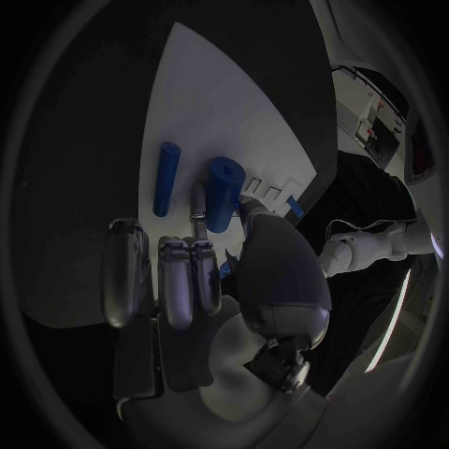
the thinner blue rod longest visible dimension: 5.0 cm
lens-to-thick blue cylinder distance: 10.3 cm
